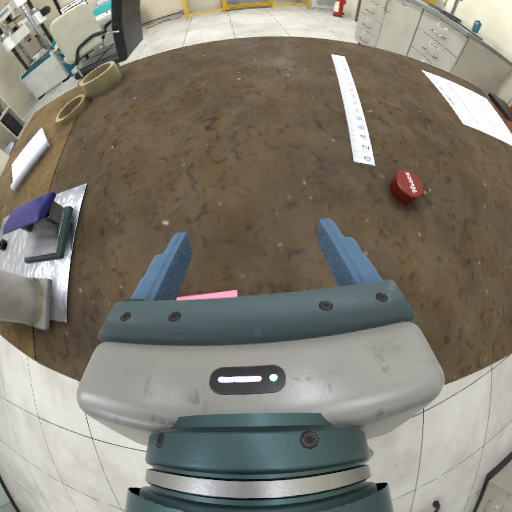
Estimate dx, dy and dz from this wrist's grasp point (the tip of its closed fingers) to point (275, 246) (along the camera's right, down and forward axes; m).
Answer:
(0.021, 0.004, 0.065)

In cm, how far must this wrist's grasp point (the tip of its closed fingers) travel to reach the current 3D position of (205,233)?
9.0

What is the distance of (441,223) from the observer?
224 millimetres

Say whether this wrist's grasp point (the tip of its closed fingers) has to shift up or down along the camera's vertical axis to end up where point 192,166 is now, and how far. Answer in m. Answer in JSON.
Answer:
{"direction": "up", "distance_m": 0.098}

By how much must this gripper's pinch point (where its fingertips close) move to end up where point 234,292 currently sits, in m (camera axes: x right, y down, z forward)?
(-0.019, 0.048, 0.052)

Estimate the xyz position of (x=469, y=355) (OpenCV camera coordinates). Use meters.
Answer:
(0.265, 0.123, 0.176)

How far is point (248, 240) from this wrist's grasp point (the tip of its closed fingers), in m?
0.07

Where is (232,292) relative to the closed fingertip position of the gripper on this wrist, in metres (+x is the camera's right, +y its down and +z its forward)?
(-0.021, 0.048, 0.053)

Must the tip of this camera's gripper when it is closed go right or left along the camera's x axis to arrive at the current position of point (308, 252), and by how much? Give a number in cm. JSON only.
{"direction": "right", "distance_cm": 5.4}

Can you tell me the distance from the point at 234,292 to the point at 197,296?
3.7 cm

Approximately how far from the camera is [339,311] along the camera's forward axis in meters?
0.07

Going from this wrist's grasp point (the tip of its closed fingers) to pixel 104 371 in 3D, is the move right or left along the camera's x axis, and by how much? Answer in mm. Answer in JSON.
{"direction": "left", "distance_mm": 44}

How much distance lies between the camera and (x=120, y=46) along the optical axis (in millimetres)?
921

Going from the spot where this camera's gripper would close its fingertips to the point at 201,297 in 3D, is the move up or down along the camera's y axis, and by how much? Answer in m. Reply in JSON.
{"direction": "down", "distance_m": 0.054}

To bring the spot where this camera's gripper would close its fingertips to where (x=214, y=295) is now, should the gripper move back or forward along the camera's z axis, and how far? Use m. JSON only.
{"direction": "forward", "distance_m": 0.053}

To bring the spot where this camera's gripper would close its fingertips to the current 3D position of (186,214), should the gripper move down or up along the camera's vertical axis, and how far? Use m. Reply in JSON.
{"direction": "up", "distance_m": 0.033}

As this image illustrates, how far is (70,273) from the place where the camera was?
9.25 inches

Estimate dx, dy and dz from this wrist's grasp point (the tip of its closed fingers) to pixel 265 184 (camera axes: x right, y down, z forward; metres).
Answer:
(0.013, -0.067, 0.086)
